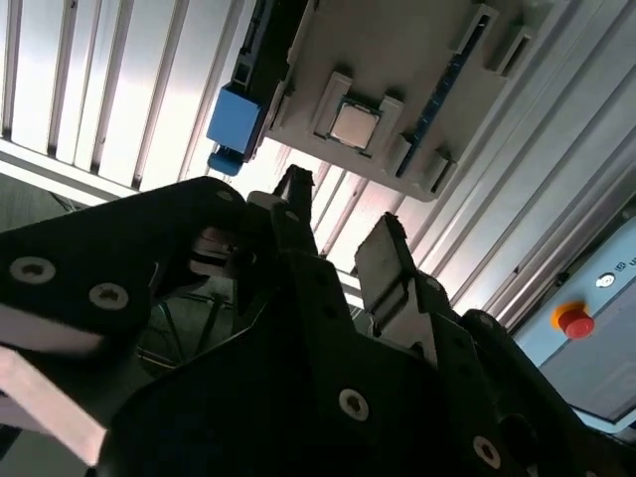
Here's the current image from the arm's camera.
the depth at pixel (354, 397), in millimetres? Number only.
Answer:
67
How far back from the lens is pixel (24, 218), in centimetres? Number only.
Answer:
134.0
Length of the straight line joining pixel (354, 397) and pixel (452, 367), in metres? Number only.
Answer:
0.028
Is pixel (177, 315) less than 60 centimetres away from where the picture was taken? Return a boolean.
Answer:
False
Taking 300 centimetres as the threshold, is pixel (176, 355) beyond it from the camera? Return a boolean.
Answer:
False
